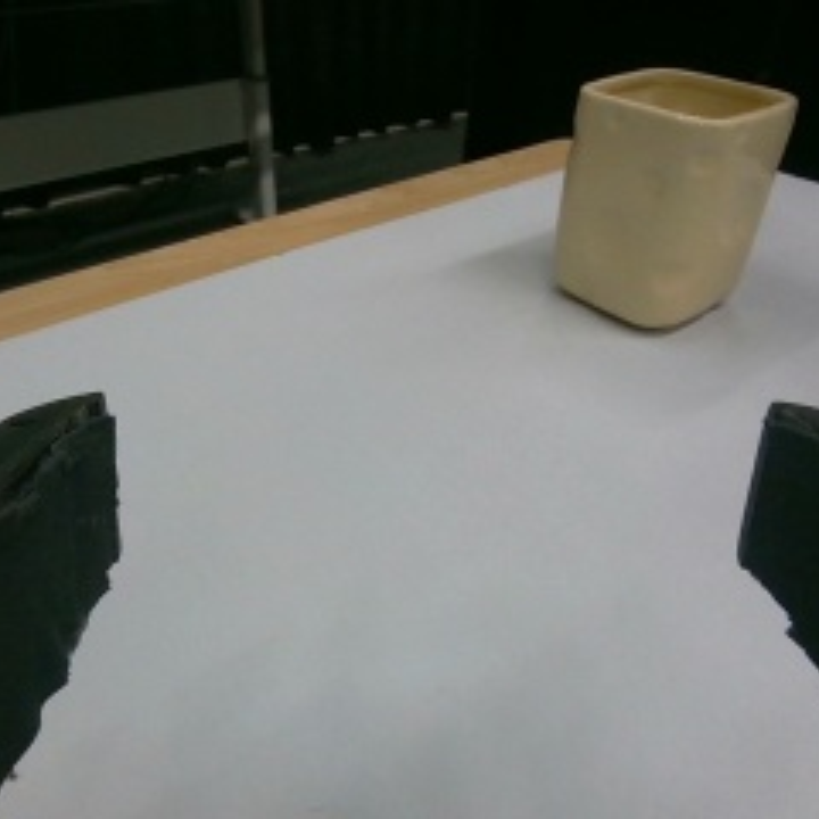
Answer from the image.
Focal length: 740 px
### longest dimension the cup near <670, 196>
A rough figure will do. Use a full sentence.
In the real world, the longest dimension of the cup near <670, 196> is about 0.14 m.

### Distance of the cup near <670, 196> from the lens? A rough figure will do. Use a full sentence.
The cup near <670, 196> has a depth from the camera of 0.34 m.

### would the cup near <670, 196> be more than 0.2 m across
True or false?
false

